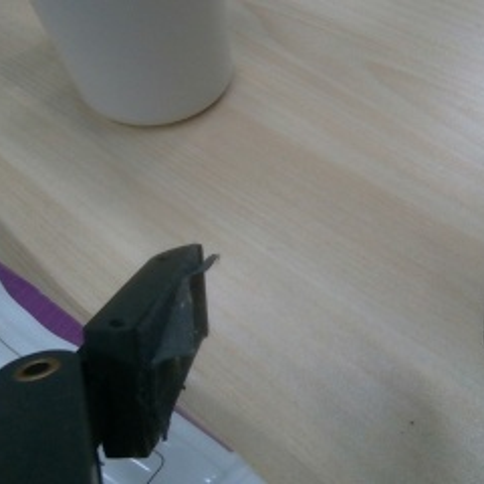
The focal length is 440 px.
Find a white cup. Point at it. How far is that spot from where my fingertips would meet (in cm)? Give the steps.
Where the fingertips would meet: at (342, 267), depth ≈ 11.2 cm
White cup: at (144, 47), depth ≈ 16.0 cm
Ahead = object depth − fingertip depth = 16.0 − 11.2 = 4.8 cm
Right of the fingertips ≈ -6.9 cm
Down from the fingertips ≈ -7.8 cm
Distance = √(ahead² + right² + down²) = √(4.8² + (-6.9)² + (-7.8)²) = 11.5 cm
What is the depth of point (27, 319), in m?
0.123
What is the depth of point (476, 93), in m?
0.208
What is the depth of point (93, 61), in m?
0.165
